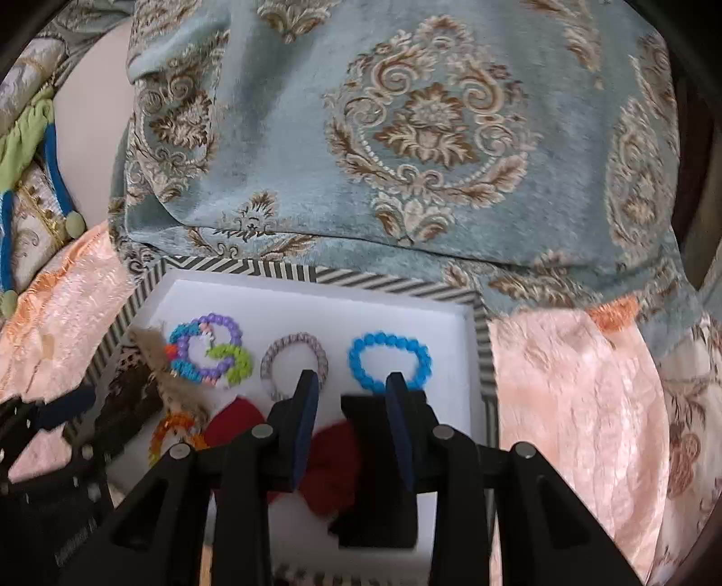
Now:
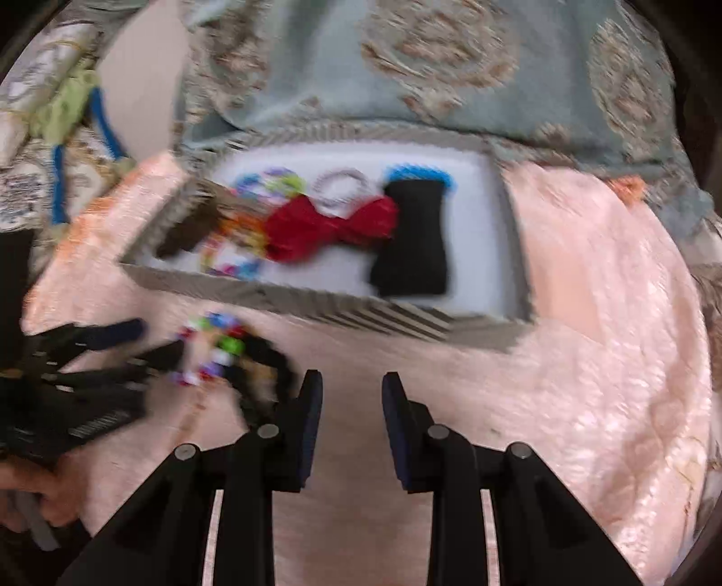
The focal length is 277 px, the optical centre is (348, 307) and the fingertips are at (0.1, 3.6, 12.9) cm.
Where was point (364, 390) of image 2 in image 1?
out of view
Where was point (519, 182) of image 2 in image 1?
[505, 342]
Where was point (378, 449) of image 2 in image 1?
out of view
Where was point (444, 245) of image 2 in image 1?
[417, 508]
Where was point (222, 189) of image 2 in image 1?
[157, 348]
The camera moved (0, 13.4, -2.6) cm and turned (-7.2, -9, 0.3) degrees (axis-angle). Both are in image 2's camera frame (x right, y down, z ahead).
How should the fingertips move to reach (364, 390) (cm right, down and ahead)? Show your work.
Same point in image 1: out of view, so can't triangulate
Estimated depth ≈ 13.5 cm
Right of the camera ≈ 0.8 cm
Down from the camera ≈ 4.2 cm
Offset = (right, down, depth) − fingertips = (0.8, 4.2, 13.5) − (0.1, 3.6, 12.9) = (0.7, 0.6, 0.6) cm
Between the fingers? yes
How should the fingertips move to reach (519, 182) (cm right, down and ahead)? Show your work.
Same point in image 1: (505, 342)
Lens distortion: too large to triangulate
Estimated depth ≈ 22.6 cm
Right of the camera ≈ 17.7 cm
Down from the camera ≈ -13.1 cm
Offset = (right, down, depth) − fingertips = (17.7, -13.1, 22.6) − (0.1, 3.6, 12.9) = (17.6, -16.7, 9.7) cm
Between the fingers? no
